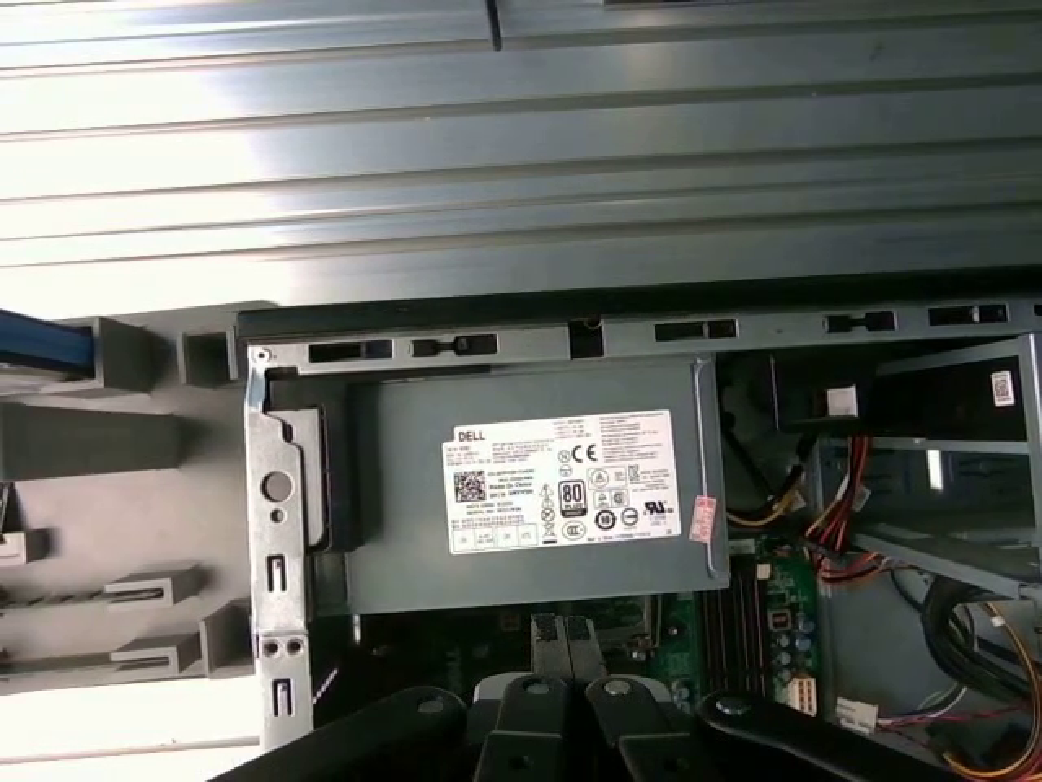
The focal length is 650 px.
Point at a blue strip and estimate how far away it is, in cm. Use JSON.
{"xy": [38, 344], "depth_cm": 29.6}
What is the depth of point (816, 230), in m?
0.383
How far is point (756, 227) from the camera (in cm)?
38.3
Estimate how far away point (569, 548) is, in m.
0.215
